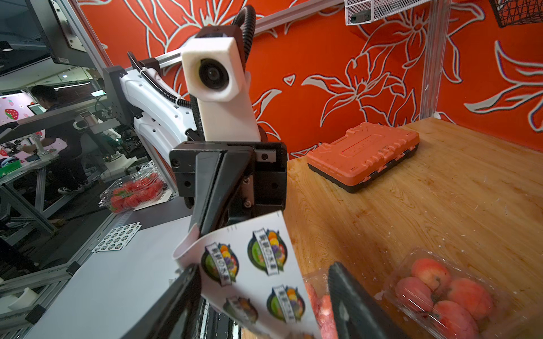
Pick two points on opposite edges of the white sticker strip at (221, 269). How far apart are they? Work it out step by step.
Physical size ≈ 1.9 cm
Opposite edges: (211, 244), (228, 285)
Size in the image = √((228 - 211)² + (285 - 244)²) = 44 px
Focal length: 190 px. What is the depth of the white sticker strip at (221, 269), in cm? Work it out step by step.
Distance = focal length · physical size / size in the image = 190 · 1.9 / 44 = 8.2 cm
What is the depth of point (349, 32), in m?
0.610
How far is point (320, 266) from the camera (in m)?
0.364
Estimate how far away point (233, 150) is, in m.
0.151
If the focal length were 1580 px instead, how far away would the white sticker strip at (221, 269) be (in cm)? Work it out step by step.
Distance = focal length · physical size / size in the image = 1580 · 1.9 / 44 = 68.2 cm
